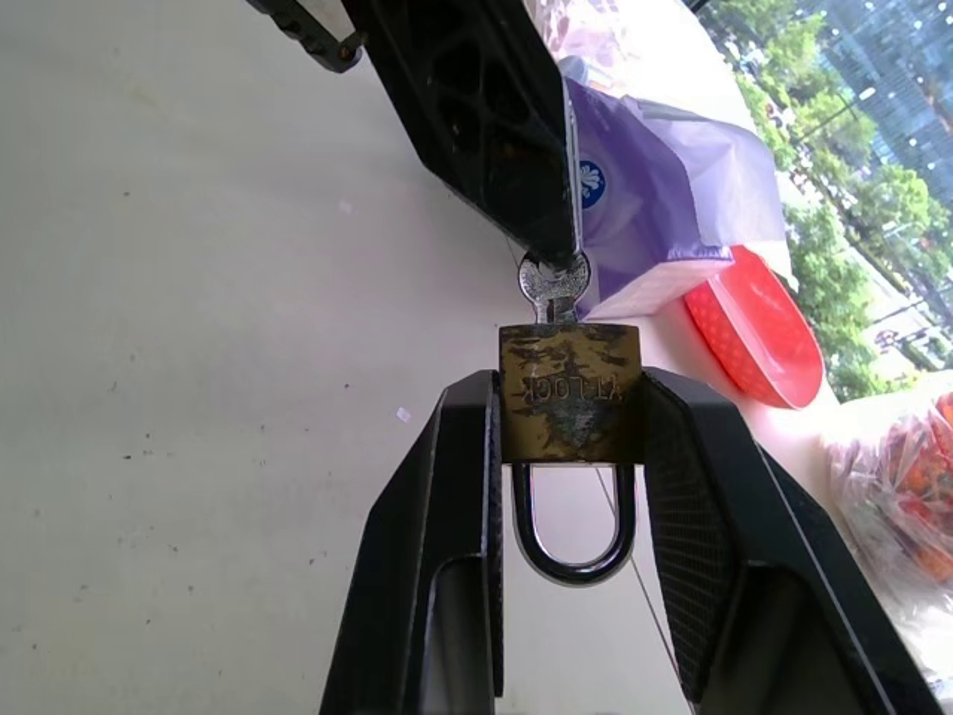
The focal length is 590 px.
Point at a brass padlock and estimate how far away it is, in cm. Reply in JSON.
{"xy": [568, 373], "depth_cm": 9.5}
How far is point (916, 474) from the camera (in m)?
0.381
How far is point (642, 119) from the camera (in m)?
0.285
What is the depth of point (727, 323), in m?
0.401
